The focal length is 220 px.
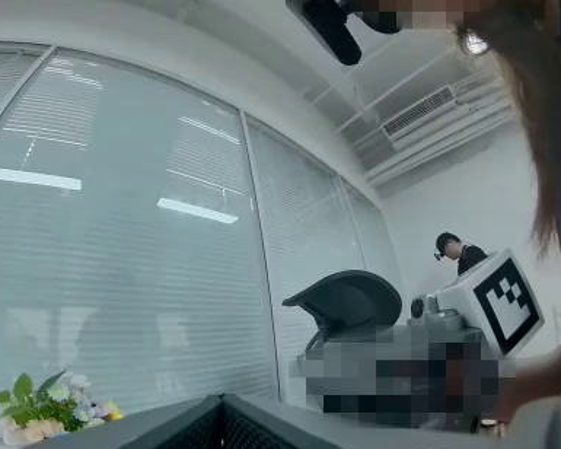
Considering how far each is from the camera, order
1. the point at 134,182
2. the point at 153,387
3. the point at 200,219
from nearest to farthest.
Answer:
the point at 153,387 < the point at 134,182 < the point at 200,219

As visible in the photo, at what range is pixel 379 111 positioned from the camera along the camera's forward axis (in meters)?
2.542

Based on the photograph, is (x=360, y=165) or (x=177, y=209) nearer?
(x=177, y=209)

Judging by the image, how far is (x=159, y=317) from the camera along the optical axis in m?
0.510

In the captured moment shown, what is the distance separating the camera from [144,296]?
508 millimetres

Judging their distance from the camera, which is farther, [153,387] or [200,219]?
[200,219]

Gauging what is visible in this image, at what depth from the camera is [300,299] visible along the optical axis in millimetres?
512

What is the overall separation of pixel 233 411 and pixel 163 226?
0.686m

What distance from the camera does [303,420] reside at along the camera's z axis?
6.2cm

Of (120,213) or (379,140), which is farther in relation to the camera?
(379,140)

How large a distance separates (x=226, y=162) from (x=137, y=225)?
0.559 meters

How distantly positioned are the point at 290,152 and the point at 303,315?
44.03 inches

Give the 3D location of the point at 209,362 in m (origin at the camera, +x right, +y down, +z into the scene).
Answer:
(-0.201, 0.415, 0.552)

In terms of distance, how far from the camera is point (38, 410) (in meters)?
0.115

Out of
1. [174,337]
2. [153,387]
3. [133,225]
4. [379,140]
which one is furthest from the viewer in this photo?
[379,140]

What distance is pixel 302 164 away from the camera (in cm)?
164.3

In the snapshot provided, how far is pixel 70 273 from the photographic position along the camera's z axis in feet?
1.269

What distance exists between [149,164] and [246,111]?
899 millimetres

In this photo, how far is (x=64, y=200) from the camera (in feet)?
1.481

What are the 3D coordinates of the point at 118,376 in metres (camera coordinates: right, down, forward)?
(-0.391, 0.371, 0.357)

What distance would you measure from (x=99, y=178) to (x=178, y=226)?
0.309m

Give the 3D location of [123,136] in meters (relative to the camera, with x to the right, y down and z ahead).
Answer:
(-0.559, -0.371, 0.697)

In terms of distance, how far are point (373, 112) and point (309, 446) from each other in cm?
305.8
